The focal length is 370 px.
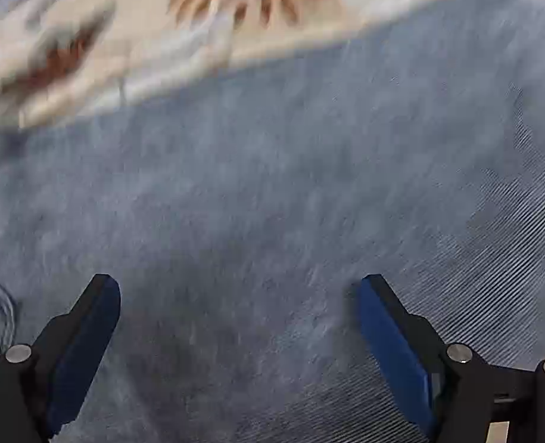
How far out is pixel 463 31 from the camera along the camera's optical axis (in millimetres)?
168

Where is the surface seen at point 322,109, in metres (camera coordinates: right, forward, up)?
(0.024, 0.164, 0.052)

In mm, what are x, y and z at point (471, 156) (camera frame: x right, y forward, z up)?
(90, 144, 26)

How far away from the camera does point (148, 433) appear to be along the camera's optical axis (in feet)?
0.368

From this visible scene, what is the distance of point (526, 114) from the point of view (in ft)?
0.472

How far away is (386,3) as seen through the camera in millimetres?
209

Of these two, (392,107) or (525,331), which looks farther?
(392,107)

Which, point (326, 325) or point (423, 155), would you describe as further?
point (423, 155)

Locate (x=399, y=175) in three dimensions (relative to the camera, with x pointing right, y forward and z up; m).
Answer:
(0.054, 0.147, 0.018)

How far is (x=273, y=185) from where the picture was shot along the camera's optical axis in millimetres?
151

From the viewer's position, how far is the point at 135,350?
12.6cm

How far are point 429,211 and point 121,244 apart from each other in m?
0.129

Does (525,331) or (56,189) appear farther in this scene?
(56,189)

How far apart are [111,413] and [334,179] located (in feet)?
0.423

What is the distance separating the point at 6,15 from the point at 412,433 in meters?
0.526

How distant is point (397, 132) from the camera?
15.4cm

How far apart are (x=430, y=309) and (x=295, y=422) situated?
62mm

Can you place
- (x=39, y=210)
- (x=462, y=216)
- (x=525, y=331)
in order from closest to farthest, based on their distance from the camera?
(x=525, y=331) < (x=462, y=216) < (x=39, y=210)

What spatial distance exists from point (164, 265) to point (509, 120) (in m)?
0.171

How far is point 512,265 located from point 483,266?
12mm

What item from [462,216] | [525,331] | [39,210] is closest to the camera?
[525,331]

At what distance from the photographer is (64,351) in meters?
0.071

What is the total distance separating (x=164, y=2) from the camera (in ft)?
0.815
